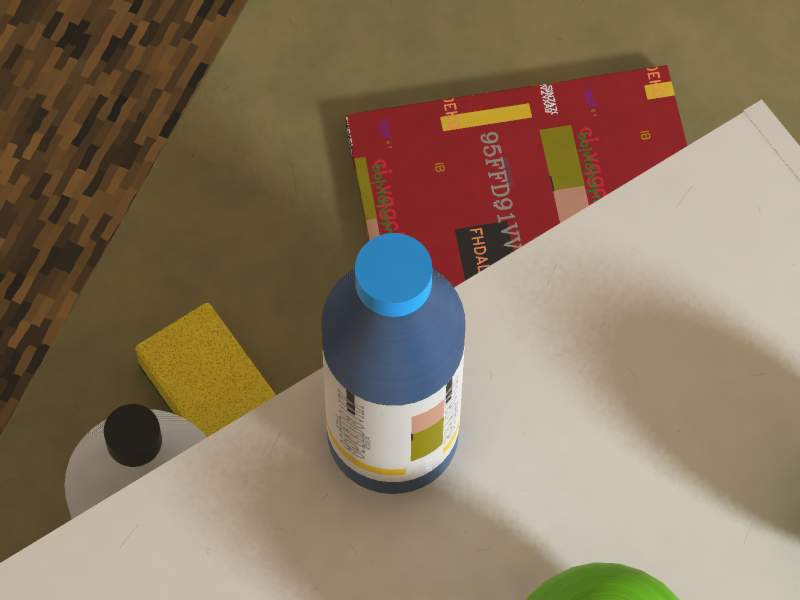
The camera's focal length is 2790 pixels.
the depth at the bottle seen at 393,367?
~1.11 m
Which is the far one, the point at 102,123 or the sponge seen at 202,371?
The point at 102,123
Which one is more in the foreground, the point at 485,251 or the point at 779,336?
The point at 779,336
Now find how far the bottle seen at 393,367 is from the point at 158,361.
~0.71 m
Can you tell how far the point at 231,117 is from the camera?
~1.92 m
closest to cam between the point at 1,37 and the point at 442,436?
The point at 442,436
